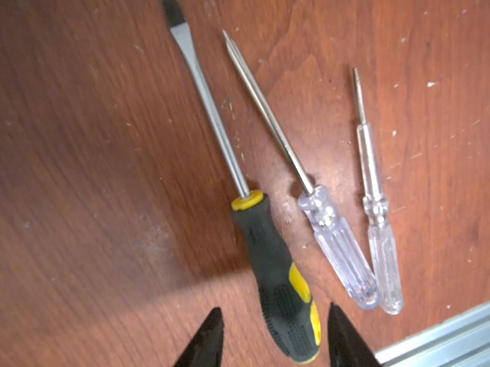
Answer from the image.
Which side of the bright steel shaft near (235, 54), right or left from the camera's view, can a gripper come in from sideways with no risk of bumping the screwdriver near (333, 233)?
left

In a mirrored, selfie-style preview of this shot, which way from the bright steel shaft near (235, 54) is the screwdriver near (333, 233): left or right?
left

